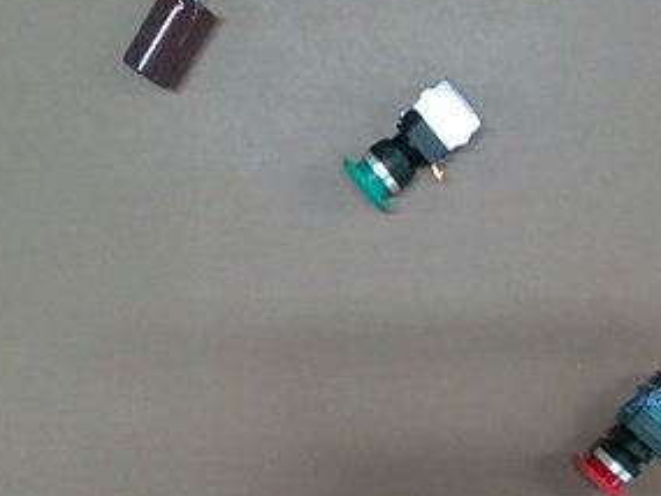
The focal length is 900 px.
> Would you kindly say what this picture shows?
The picture shows a green-capped push button, a red-capped push button and a dark reddish-brown cylinder lying on a plain brownish surface.
> What depth would a depth sensor at the camera report for the green-capped button at [411, 154]?
Around 51.6 centimetres.
> What's the camera depth reading for the red-capped button at [643, 432]?
51.0 centimetres from the camera.
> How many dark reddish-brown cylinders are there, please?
There is one dark reddish-brown cylinder.
> How far away from the viewer does point [80, 318] sit?
56.9 centimetres.
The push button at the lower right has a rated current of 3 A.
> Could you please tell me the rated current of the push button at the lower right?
Its rated current is 3 A.
> Depth to point [597, 480], please.
It's roughly 52.0 centimetres from the lens.
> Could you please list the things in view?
Two push buttons and a dark cylinder
